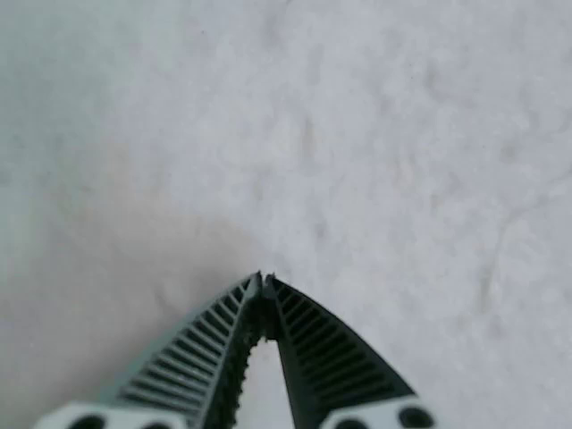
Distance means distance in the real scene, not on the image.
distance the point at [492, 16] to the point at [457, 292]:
3.8 in
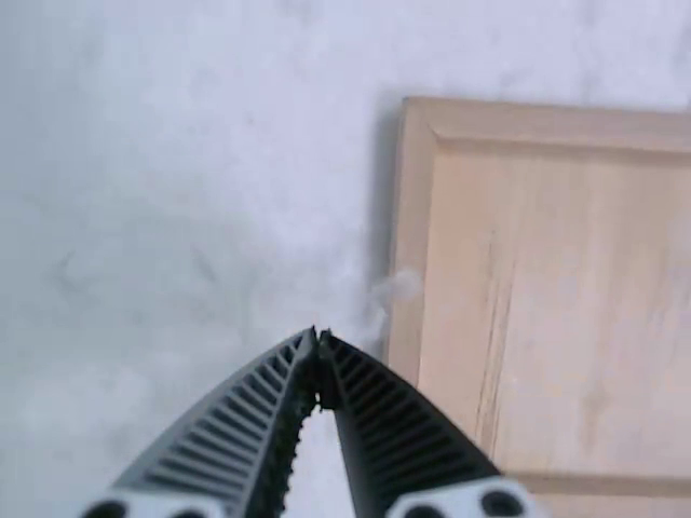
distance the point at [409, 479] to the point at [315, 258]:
2.4 in
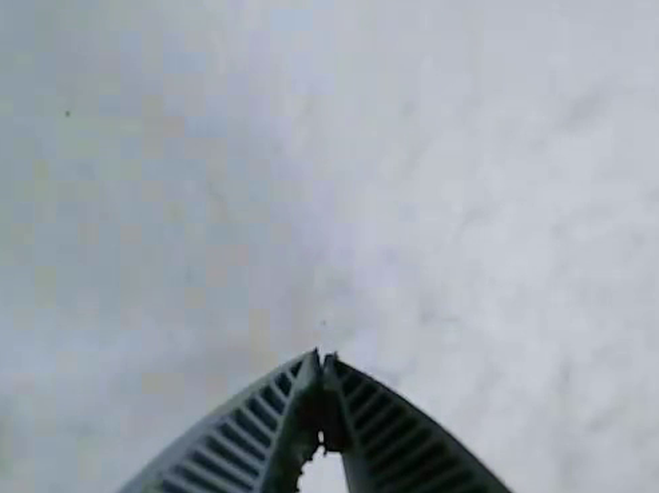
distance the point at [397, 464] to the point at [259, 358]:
1.7 in
